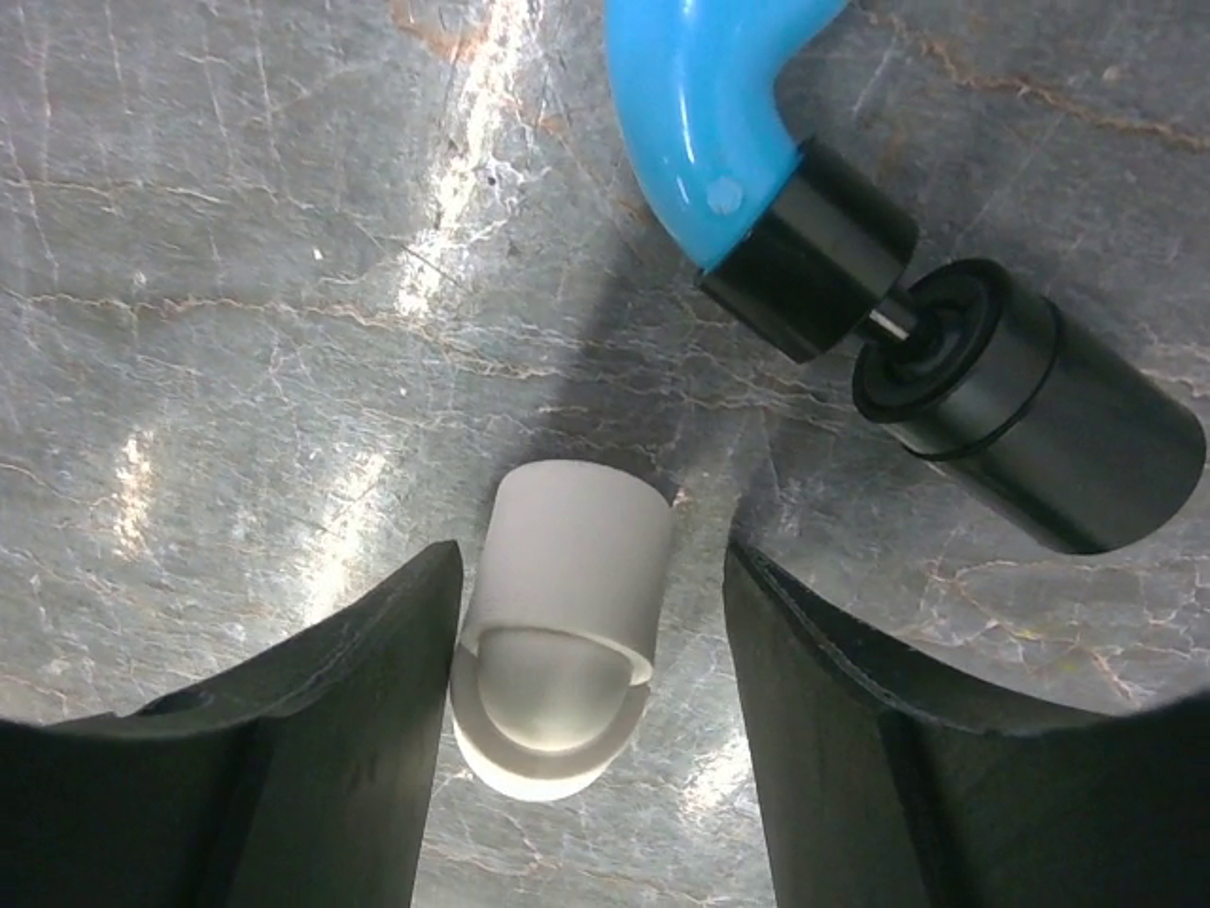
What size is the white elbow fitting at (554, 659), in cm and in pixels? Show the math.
True size ~ 6.3 cm
Opposite edges: (518, 799), (606, 468)
Apparent size = sqrt((606 - 518)**2 + (799 - 468)**2) = 342 px
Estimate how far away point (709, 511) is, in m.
0.146
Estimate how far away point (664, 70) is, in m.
0.083
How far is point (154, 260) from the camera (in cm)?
14.0
